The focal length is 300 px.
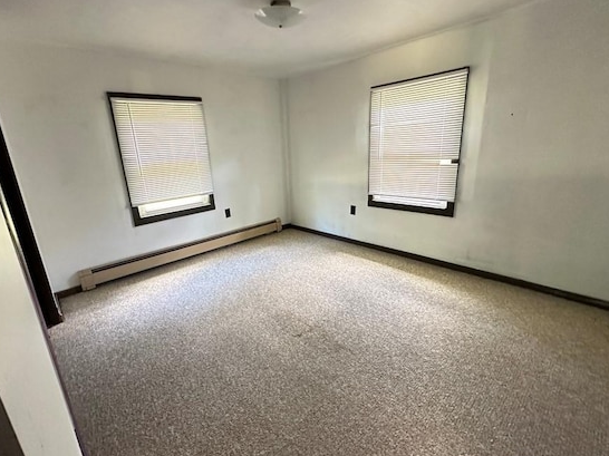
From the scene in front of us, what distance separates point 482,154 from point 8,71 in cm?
387

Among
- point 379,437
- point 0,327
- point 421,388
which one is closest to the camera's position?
point 0,327

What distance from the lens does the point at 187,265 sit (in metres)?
3.33

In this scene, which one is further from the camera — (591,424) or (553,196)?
(553,196)

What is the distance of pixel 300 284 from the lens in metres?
2.84

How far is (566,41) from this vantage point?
212 centimetres

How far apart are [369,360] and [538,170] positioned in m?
1.94

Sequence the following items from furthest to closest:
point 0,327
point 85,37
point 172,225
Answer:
point 172,225
point 85,37
point 0,327

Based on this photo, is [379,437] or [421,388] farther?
[421,388]

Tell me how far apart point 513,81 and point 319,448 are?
278 cm

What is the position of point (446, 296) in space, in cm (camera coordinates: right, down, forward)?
(118, 57, 256)

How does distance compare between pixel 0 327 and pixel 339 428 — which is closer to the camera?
pixel 0 327

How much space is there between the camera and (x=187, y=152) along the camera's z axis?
3.33 m

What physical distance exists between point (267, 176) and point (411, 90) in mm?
2083

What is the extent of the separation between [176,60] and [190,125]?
2.08 feet

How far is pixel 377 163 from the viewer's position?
333cm

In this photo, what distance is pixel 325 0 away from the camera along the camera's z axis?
1.93 meters

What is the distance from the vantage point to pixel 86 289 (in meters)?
2.79

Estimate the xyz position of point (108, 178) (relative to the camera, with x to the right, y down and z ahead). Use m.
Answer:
(-1.91, -0.48, 2.83)

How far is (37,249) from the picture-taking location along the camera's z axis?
2059 millimetres

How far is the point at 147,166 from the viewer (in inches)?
120

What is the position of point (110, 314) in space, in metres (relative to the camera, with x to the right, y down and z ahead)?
(-1.58, 0.71, 2.37)

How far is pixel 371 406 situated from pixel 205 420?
83 centimetres
